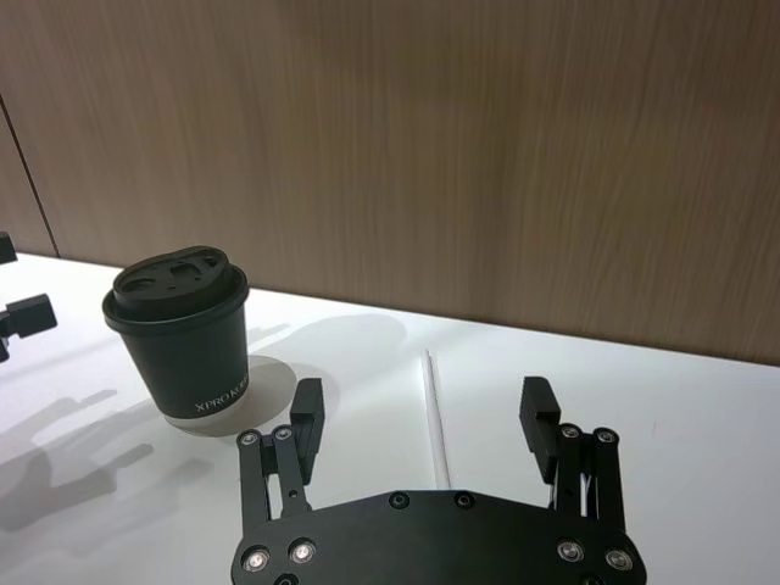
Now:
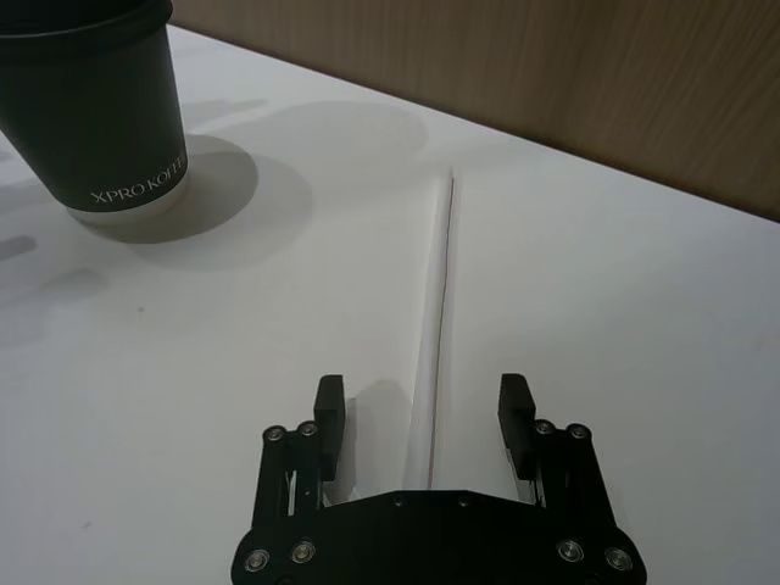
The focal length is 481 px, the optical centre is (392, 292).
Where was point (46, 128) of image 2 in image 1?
[179, 366]
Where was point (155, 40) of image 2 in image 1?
[243, 305]
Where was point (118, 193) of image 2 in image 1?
[213, 402]
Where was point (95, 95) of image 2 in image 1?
[211, 342]
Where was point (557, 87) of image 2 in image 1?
[485, 286]
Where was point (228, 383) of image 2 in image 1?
hidden
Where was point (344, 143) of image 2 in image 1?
[349, 345]
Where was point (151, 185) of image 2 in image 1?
[232, 394]
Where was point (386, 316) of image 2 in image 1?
[407, 455]
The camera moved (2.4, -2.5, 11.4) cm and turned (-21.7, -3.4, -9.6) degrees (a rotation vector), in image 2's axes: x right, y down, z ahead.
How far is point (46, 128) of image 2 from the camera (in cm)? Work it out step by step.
Same point in image 1: (179, 366)
Lens distortion: small
Corrected for the turn = (179, 366) rotated by (21.7, 3.4, 9.6) degrees = (213, 148)
Parallax in x = 213 - 46 = 167 px
Pixels from centre = 213 - 392 = -179 px
Depth = (focal length * move right - pixels from centre * move ahead) / parallax = (481 * 2.4 - (-179) * 11.4) / 167 = (1154.4 - (-2040.6)) / 167 = 3195 / 167 = 19.1 cm
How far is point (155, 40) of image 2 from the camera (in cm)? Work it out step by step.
Same point in image 1: (243, 305)
Lens distortion: small
Corrected for the turn = (243, 305) rotated by (21.7, 3.4, 9.6) degrees = (280, 93)
Parallax in x = 280 - 155 = 125 px
Pixels from centre = 280 - 392 = -112 px
Depth = (focal length * move right - pixels from centre * move ahead) / parallax = (481 * 2.4 - (-112) * 11.4) / 125 = (1154.4 - (-1276.8)) / 125 = 2431.2 / 125 = 19.4 cm
